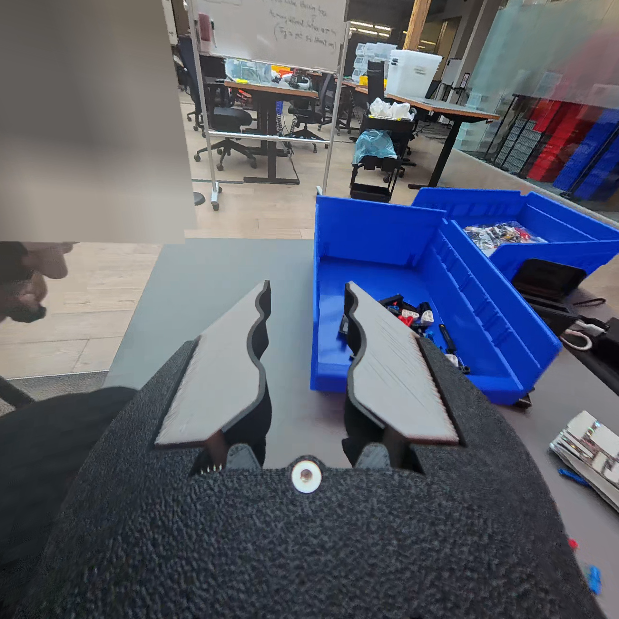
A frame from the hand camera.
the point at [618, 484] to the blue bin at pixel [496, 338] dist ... 0.153 meters.
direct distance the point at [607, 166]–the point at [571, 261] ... 4.507 meters.
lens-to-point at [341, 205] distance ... 0.413 meters.
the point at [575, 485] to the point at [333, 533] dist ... 0.329 meters.
